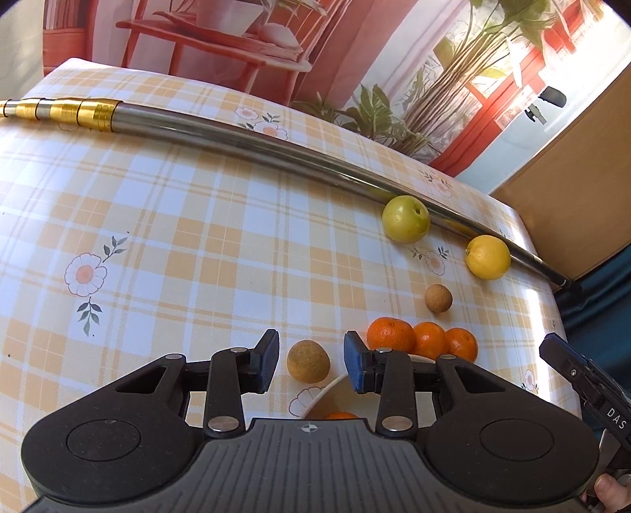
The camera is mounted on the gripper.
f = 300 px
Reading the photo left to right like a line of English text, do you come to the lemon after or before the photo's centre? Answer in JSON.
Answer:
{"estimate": "after"}
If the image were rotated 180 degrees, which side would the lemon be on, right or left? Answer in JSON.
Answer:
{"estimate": "left"}
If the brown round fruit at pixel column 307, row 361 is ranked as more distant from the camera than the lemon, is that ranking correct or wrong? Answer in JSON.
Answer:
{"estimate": "wrong"}
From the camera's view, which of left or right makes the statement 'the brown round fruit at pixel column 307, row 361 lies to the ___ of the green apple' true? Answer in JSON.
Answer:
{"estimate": "left"}
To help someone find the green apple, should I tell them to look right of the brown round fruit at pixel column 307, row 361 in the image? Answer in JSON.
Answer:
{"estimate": "yes"}
